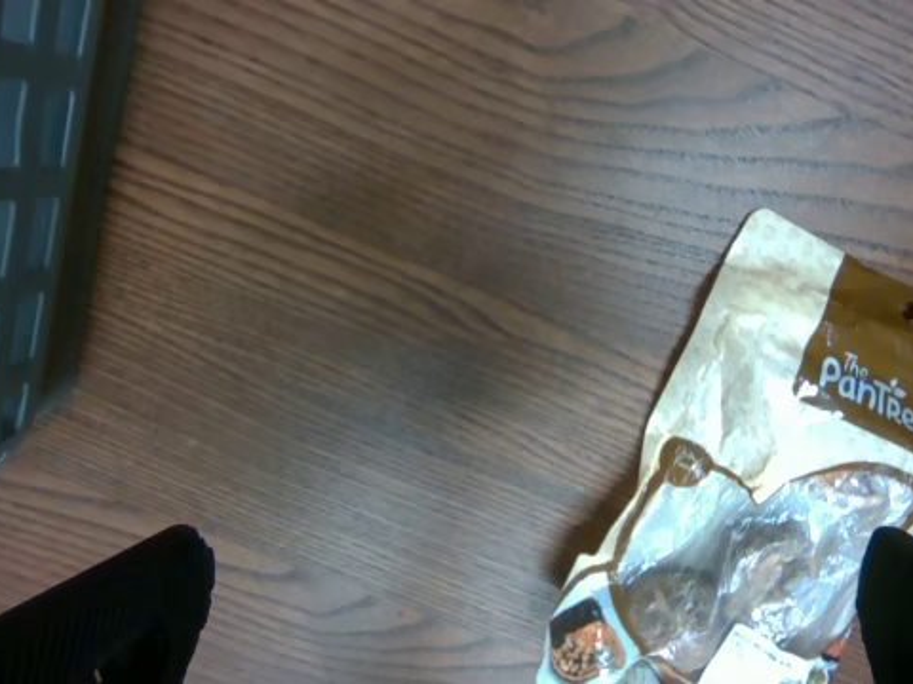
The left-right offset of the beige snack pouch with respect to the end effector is 0.130 meters to the right.
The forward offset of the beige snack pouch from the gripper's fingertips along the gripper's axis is 0.139 meters.
